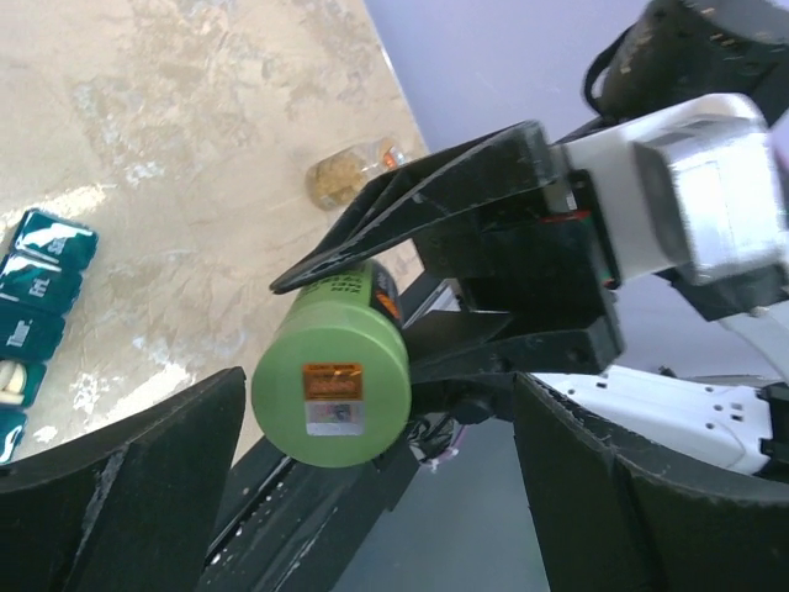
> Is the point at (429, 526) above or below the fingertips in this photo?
The point at (429, 526) appears below the fingertips in the photo.
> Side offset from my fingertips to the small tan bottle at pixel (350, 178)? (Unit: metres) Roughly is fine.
The side-to-side move that centers the gripper on the small tan bottle at pixel (350, 178) is 0.04 metres to the left.
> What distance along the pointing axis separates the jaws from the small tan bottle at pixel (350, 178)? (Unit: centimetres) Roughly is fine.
The forward offset of the small tan bottle at pixel (350, 178) from the gripper's fingertips along the tool axis is 30 centimetres.
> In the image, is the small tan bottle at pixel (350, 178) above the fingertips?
Yes.
